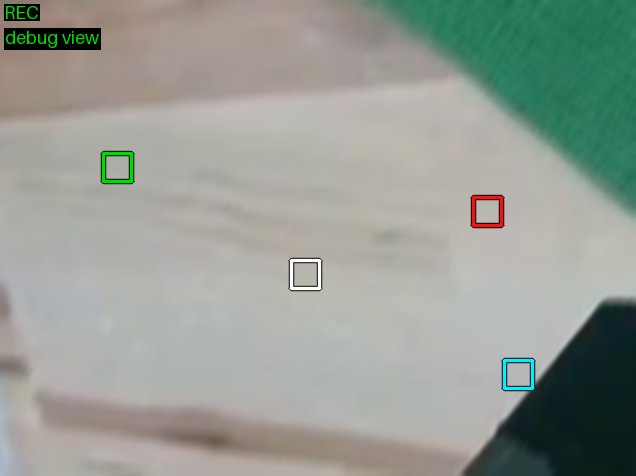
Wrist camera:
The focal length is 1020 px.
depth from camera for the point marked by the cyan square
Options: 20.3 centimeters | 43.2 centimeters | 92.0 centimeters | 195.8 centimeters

20.3 centimeters

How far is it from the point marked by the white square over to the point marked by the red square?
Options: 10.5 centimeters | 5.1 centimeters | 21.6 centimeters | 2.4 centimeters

5.1 centimeters

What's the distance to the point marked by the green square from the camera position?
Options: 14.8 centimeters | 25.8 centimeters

25.8 centimeters

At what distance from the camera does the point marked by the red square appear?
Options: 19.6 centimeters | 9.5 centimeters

19.6 centimeters

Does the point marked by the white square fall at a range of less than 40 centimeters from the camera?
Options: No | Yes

Yes

